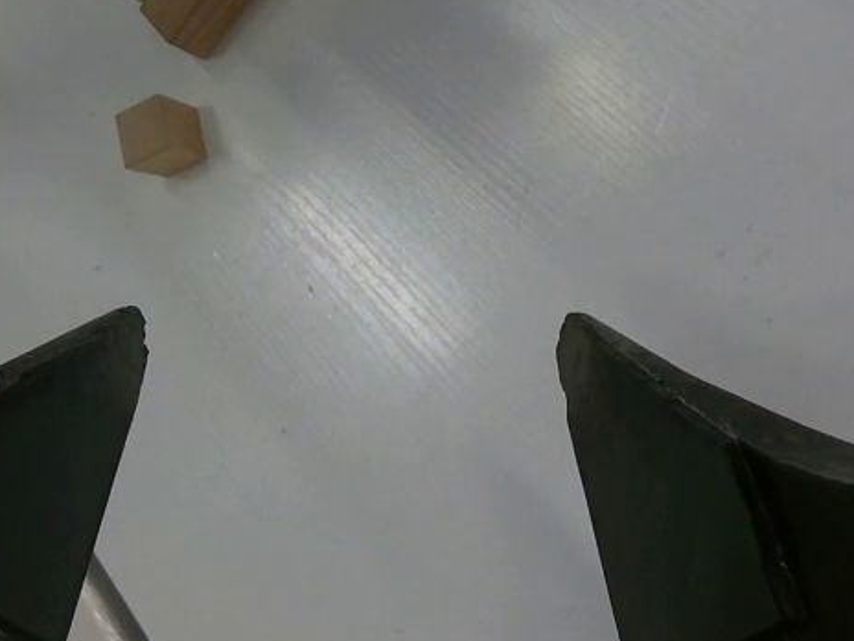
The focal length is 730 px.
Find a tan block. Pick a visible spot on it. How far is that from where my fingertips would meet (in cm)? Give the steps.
Where the fingertips would meet: pixel (349, 328), depth: about 14.9 cm
Tan block: pixel (162, 140), depth: about 35.1 cm
Forward = object depth - fingertip depth = 35.1 - 14.9 = 20.2 cm
Right of the fingertips: about -9.8 cm
Down from the fingertips: about -6.5 cm
Total distance = sqrt(forward^2 + right^2 + down^2) = sqrt(20.2^2 + (-9.8)^2 + (-6.5)^2) = 23.4 cm
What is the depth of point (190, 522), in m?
0.362
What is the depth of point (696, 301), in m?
0.269
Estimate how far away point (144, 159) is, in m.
0.357
